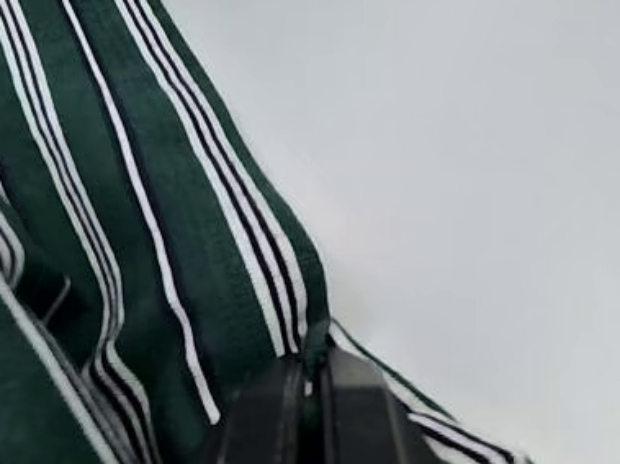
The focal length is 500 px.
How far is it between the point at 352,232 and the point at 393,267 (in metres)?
0.013

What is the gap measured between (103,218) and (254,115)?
48 mm

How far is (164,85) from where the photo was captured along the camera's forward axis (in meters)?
0.141

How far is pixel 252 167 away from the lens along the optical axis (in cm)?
12.5

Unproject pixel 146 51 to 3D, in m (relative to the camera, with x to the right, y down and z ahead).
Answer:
(-0.045, -0.049, 0.149)

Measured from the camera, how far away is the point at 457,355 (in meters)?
0.104

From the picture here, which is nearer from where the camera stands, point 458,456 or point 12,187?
point 458,456

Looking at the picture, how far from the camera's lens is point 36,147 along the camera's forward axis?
14.1 cm

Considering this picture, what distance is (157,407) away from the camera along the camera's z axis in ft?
0.320

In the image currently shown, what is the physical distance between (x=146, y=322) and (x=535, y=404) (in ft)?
0.275

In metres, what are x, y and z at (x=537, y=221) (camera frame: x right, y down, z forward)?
(0.052, -0.002, 0.113)

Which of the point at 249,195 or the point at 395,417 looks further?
the point at 249,195

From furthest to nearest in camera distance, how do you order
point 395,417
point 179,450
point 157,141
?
point 157,141 → point 179,450 → point 395,417

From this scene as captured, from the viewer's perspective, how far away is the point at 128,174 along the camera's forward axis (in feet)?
0.421

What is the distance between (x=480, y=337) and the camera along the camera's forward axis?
10.5 cm

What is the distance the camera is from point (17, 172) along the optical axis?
13.6 centimetres

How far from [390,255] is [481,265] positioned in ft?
0.069
